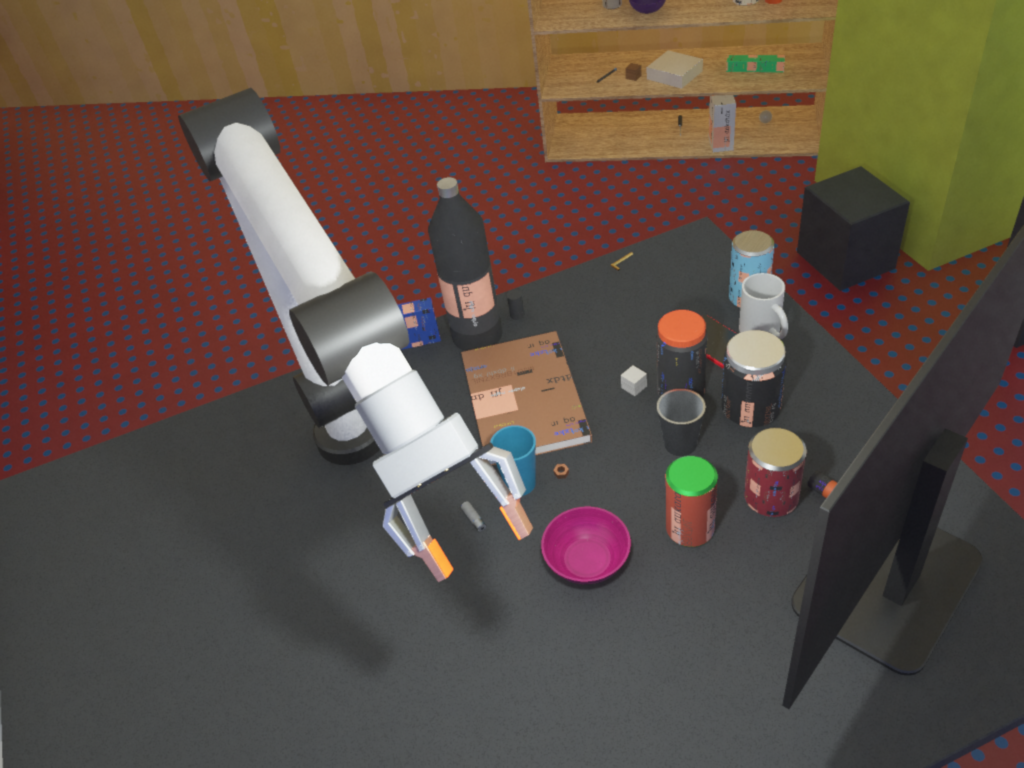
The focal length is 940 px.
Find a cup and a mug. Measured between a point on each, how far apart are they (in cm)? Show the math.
Cup: at (680, 411), depth ≈ 139.5 cm
Mug: at (763, 309), depth ≈ 148.5 cm
Offset across the image ≈ 21.6 cm
Depth offset = 148.5 − 139.5 = 9.0 cm
Total distance = √(offset across the image² + depth offset²) = √(21.6² + 9.0²) = 23.4 cm
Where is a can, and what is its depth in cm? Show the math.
Position in the image: (749, 260)
Edges: (731, 267), (771, 270)
Apparent size = √((771 − 731)² + (270 − 267)²) = 40 px
Actual size ≈ 6.4 cm
Distance = focal length × actual size / apparent size = 940 × 6.4 / 40 = 150.4 cm
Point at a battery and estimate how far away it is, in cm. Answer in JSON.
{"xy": [473, 516], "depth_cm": 134.4}
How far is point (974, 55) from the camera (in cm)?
216.4
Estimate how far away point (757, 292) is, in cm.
154.2
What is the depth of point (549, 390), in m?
1.492
